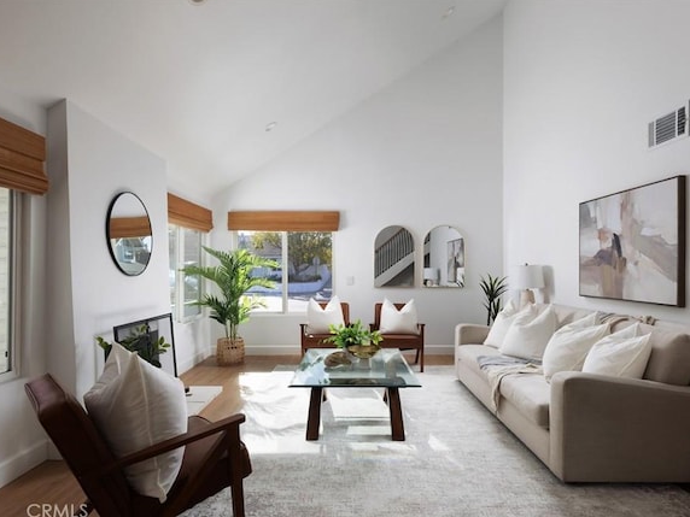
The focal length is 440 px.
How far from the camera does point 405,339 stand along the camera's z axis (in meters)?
5.27

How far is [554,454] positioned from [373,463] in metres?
1.07

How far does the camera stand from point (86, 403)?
5.80ft

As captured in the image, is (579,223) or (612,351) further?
(579,223)

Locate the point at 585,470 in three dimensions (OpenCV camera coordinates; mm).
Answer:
(1340, 1181, 2441)

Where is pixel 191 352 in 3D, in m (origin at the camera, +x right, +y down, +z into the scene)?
(-1.95, 1.19, 5.64)

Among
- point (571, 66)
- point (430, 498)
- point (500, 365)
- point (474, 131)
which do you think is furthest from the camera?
point (474, 131)

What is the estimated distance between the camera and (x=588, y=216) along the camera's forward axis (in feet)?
12.9

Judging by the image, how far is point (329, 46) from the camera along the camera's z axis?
14.0 feet

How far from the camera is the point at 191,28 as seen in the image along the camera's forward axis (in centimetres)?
303

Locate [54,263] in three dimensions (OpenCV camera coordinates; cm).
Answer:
(-191, 3, 296)

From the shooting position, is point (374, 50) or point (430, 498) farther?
point (374, 50)

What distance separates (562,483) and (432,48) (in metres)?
5.39

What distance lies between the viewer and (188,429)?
2278 mm

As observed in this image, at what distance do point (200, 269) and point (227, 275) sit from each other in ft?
1.28

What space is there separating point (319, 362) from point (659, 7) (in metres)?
3.69

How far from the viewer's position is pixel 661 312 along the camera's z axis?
310 centimetres

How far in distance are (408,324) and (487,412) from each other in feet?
6.20

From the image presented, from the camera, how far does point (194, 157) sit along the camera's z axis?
4897mm

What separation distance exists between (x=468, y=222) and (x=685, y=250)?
3.46 m

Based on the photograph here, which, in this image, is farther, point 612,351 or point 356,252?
point 356,252

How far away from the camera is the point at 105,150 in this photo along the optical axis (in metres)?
3.45

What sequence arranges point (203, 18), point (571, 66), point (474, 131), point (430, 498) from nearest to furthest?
point (430, 498) → point (203, 18) → point (571, 66) → point (474, 131)
